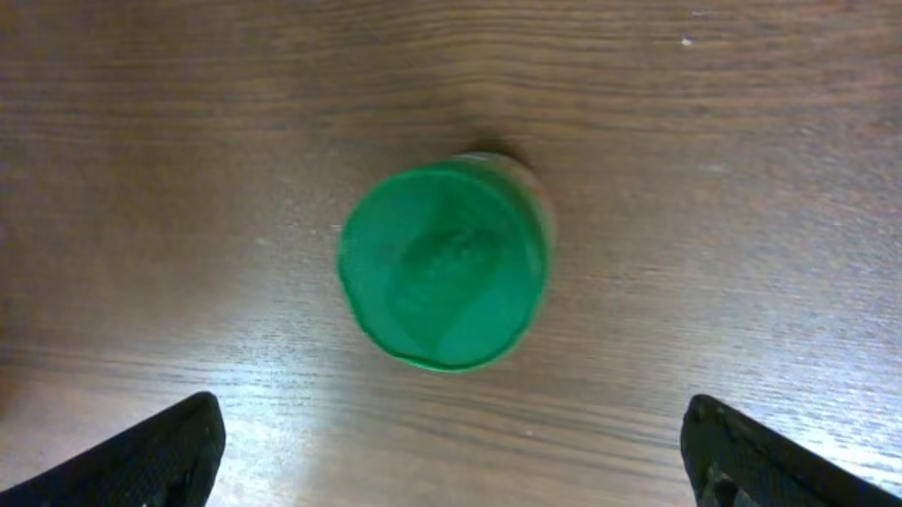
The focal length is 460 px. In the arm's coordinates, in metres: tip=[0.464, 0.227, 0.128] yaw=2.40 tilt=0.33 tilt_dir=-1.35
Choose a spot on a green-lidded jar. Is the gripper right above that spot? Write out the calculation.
Green-lidded jar: at (446, 248)
Spot straight below the gripper: (488, 332)
Gap right in the picture ≈ -0.013 m
Gap up in the picture ≈ 0.025 m
Picture right, in the arm's axes = (cos(yaw), sin(yaw)) = (cos(2.40), sin(2.40)) = (-0.737, 0.675)
Picture up, in the arm's axes = (-sin(yaw), cos(yaw)) = (-0.675, -0.737)
Move = gap right · picture right + gap up · picture up = -0.013 · (-0.737, 0.675) + 0.025 · (-0.675, -0.737) = (-0.007, -0.027) m
Goal = tip + move = (0.464, 0.227) + (-0.007, -0.027) = (0.457, 0.200) m
Length of the move = √((-0.007)² + (-0.027)²) = 0.028 m
Lined up (within 0.02 m)? 0.028 ≥ 0.02, so no
